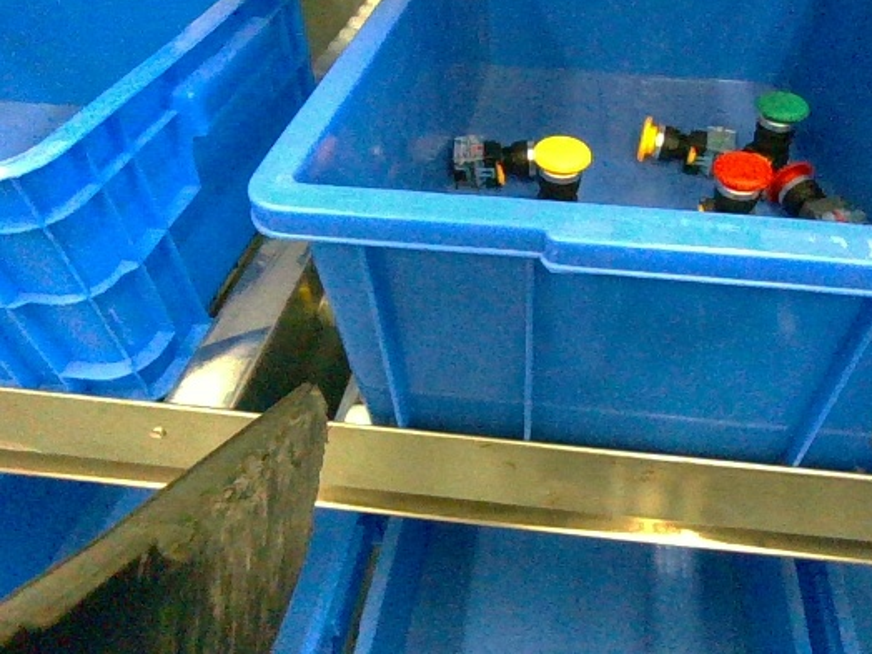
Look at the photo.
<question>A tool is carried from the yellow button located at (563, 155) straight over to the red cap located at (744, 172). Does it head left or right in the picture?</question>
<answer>Right.</answer>
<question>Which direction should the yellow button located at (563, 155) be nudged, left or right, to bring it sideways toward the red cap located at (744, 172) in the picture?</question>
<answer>Right.</answer>
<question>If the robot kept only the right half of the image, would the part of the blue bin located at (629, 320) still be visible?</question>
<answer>Yes.</answer>
